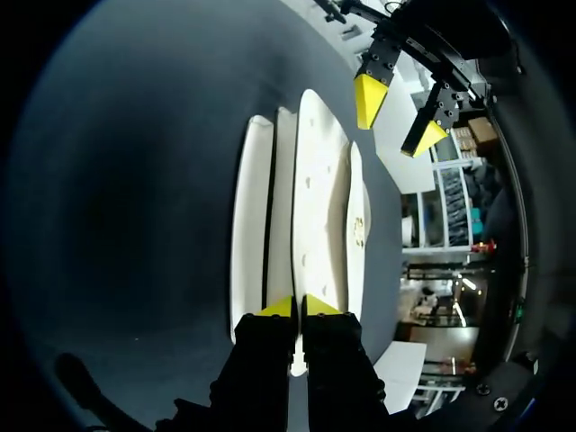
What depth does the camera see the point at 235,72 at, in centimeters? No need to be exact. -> Around 14 cm.
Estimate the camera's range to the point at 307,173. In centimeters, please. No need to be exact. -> Around 12 cm.
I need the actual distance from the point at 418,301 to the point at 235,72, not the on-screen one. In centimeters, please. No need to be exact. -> Around 421 cm.
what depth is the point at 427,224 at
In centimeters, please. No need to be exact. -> Around 215 cm.
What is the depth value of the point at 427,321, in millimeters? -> Around 2812 mm.
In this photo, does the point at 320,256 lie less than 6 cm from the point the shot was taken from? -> No.
